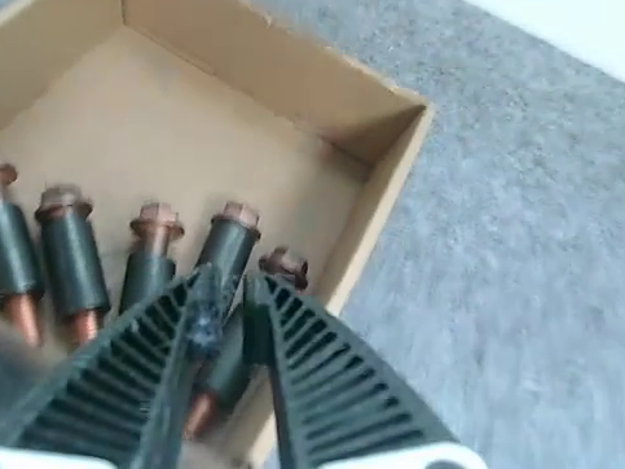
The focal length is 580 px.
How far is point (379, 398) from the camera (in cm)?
8.7
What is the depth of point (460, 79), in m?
0.320
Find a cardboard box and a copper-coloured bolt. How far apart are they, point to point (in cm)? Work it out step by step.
Cardboard box: pixel (128, 80), depth ≈ 26.3 cm
Copper-coloured bolt: pixel (284, 262), depth ≈ 21.4 cm
Offset in the image plane ≈ 10.1 cm
Depth offset = 26.3 - 21.4 = 4.9 cm
Distance = √(offset in the image plane² + depth offset²) = √(10.1² + 4.9²) = 11.2 cm
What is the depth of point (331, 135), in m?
0.269
